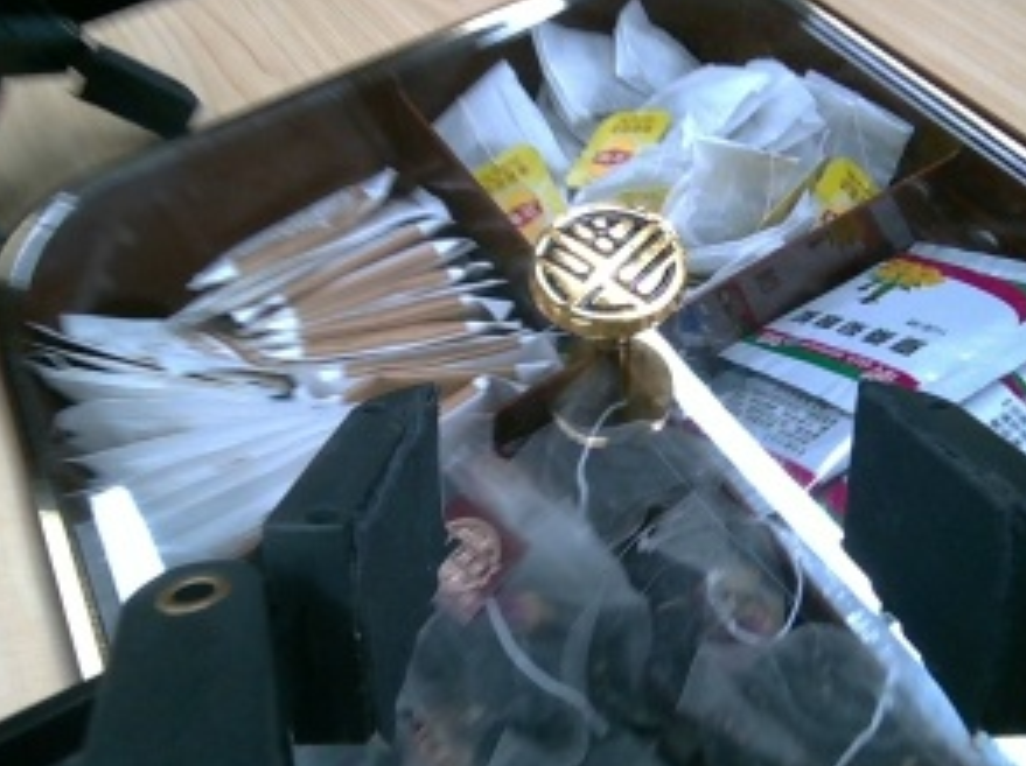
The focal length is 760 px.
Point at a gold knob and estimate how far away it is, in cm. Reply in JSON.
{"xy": [611, 274], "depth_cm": 15.6}
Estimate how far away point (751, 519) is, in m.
0.156
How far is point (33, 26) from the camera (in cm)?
25.6
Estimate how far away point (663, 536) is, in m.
0.154
